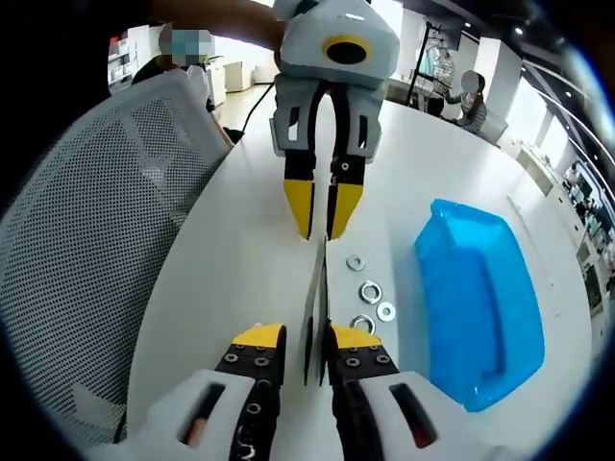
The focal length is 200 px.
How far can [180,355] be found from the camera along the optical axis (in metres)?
0.105

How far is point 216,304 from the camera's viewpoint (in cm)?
13.5

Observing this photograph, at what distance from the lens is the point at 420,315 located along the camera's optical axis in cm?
13.9

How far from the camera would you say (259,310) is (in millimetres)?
137

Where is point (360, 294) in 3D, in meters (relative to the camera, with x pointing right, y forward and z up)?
(0.040, 0.149, -0.046)

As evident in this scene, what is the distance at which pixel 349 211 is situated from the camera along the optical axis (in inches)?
5.96

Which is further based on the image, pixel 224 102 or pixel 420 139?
pixel 224 102

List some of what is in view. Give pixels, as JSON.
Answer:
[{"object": "mesh chair", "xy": [126, 202]}, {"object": "blue container", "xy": [480, 289]}]

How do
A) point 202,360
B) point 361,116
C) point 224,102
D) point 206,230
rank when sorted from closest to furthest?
point 202,360
point 361,116
point 206,230
point 224,102

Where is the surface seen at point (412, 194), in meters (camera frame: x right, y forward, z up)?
(0.133, 0.234, 0.052)

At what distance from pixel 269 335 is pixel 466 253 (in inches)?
8.51

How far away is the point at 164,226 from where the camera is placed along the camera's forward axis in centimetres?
18.4

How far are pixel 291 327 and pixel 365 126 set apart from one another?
0.157m

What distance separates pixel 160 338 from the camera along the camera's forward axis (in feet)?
0.360

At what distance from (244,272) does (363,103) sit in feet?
0.531

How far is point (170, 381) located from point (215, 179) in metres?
0.219

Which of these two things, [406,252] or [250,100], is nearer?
[406,252]

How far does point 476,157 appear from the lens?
1.246ft
